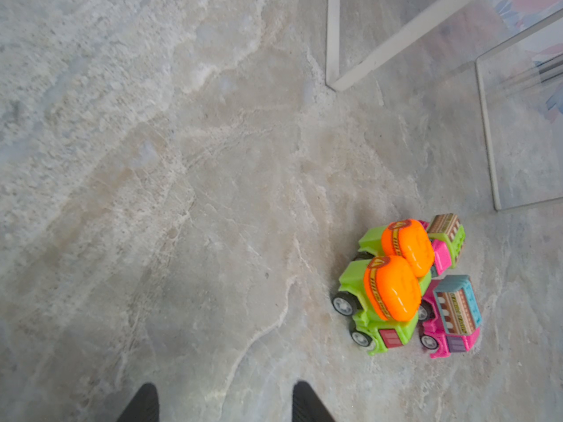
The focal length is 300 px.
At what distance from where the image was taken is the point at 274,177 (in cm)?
16.8

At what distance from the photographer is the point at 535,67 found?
72.8cm

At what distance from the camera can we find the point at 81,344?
8.9 centimetres

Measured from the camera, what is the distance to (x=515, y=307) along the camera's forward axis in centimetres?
37.4

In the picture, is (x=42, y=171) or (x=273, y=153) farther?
(x=273, y=153)

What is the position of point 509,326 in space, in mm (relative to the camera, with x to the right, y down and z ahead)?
(228, 112, 351)

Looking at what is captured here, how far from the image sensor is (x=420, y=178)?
0.287 meters

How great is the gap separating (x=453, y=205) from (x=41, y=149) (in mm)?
334

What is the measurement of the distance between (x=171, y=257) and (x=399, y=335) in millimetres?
125

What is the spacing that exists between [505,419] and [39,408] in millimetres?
371

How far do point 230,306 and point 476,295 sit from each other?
27.2 cm

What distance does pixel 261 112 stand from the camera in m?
0.171

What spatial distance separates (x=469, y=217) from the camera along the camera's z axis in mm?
340

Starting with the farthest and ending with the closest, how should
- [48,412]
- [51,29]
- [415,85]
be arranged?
[415,85] → [51,29] → [48,412]

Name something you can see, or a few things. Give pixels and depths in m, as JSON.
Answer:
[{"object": "marble floor", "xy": [83, 185], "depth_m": 0.100}]

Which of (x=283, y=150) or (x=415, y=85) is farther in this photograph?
(x=415, y=85)

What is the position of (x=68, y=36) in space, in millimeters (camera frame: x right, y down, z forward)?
(-84, -65, 108)

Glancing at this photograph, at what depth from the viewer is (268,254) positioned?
15.4cm
